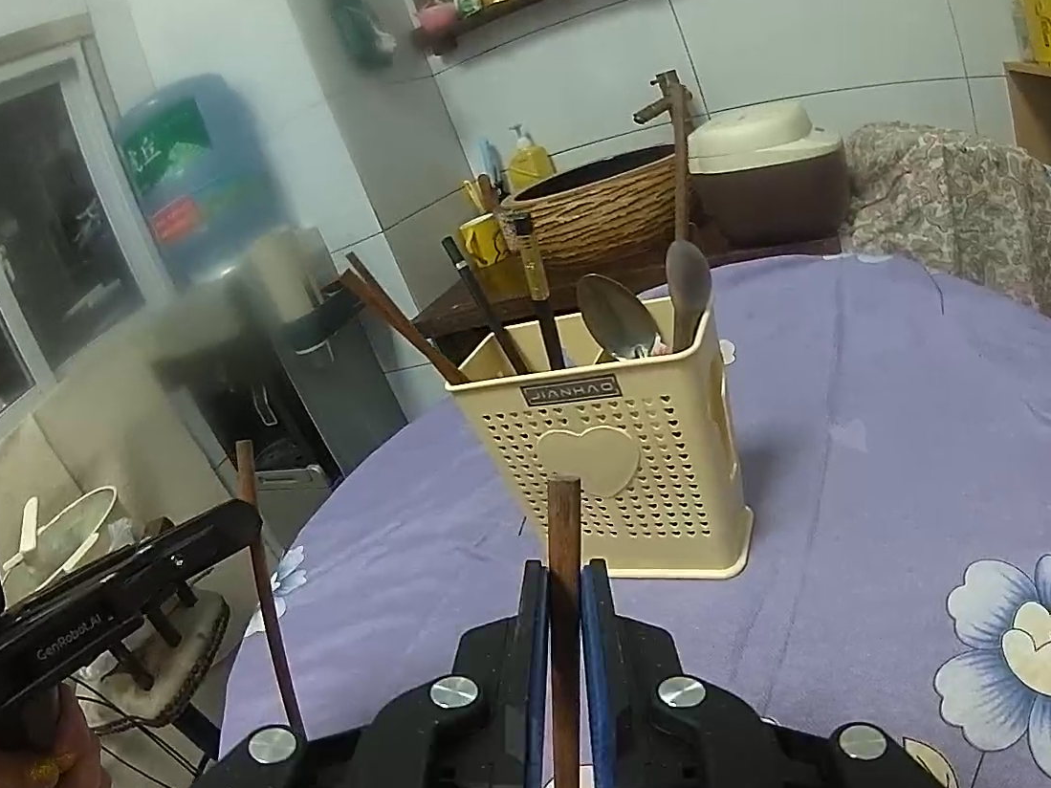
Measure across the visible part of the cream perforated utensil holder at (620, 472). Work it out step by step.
True span ≈ 16.4 cm
Opposite edges: (573, 313), (622, 575)
Apparent span = √((622 − 573)² + (575 − 313)²) = 267 px
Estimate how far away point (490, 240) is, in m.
1.241
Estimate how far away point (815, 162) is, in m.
0.680
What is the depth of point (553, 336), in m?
0.278
